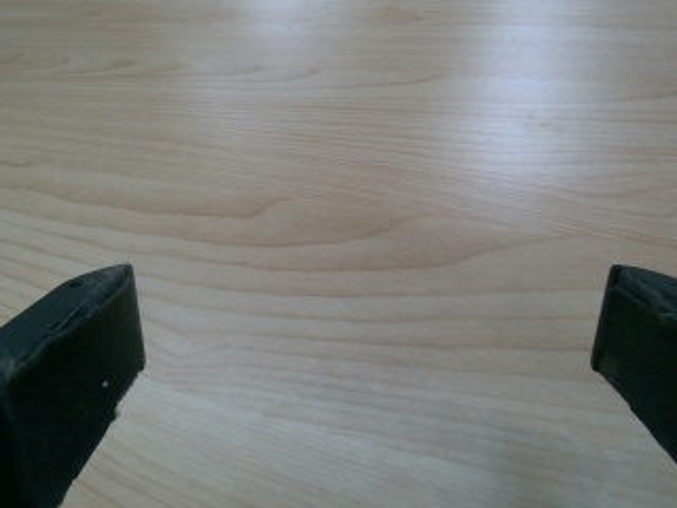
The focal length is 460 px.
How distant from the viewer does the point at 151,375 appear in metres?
0.145

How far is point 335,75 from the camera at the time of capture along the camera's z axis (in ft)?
0.800

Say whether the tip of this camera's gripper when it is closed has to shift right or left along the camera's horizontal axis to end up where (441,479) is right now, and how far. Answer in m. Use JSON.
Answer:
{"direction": "right", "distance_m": 0.020}

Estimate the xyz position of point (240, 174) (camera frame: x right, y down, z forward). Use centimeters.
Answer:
(-4.3, -3.5, 20.2)

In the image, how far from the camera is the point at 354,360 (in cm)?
14.2

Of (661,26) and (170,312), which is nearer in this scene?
(170,312)

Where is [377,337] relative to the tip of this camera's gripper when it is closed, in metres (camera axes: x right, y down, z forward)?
(0.006, 0.020, 0.034)

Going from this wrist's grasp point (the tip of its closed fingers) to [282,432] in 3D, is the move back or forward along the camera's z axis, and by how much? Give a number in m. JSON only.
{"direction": "forward", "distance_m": 0.018}

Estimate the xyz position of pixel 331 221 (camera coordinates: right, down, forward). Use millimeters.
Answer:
(-3, -13, 179)

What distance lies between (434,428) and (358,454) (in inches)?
0.87

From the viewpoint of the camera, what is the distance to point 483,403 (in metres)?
0.130

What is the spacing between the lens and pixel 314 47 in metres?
0.266

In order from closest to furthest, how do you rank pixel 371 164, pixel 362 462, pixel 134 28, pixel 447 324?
pixel 362 462 < pixel 447 324 < pixel 371 164 < pixel 134 28

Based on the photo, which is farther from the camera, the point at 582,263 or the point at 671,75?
the point at 671,75

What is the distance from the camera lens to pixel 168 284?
0.550 ft

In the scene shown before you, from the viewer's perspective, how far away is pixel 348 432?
129 mm

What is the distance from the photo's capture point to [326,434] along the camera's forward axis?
12.9cm

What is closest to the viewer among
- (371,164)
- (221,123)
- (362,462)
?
(362,462)

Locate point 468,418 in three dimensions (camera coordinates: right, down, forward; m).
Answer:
(0.036, 0.046, 0.128)

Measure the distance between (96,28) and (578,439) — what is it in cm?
36.6

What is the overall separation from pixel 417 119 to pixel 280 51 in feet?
0.342

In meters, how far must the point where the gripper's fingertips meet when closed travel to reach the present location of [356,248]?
0.057

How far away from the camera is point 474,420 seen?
12.8 centimetres

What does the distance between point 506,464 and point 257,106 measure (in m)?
0.193

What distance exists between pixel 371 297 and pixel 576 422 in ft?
0.226

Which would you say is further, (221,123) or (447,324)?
(221,123)
